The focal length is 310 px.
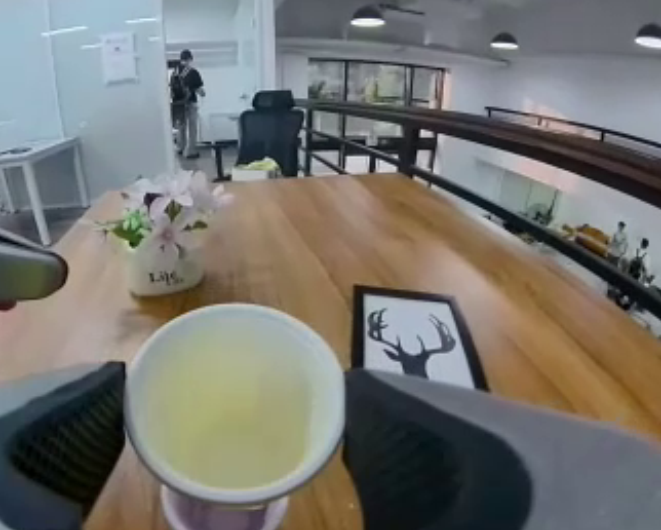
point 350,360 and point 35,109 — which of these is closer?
point 350,360

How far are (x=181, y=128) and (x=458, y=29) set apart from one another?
4.799 m

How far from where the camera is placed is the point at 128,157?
2.429m

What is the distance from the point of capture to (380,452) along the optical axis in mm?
81

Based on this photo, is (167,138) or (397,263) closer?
(397,263)

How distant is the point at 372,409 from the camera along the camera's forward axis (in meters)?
0.083

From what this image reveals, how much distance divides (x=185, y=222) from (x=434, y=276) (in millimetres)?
407

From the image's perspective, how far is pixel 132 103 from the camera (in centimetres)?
220.3

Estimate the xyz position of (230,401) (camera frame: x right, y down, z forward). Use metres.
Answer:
(-0.032, 0.049, 0.103)

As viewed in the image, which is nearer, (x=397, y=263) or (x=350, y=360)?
(x=350, y=360)

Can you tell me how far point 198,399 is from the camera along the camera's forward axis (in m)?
0.098

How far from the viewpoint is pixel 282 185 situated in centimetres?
90.3

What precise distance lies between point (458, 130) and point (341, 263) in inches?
26.43

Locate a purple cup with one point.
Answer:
[226, 526]

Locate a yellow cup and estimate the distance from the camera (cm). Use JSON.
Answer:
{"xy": [235, 418], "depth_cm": 10.2}

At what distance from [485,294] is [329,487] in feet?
1.254

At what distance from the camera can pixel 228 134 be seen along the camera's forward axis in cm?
416.0

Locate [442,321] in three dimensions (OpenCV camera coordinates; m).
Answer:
(0.150, 0.076, 0.434)

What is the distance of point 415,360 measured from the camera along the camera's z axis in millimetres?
372
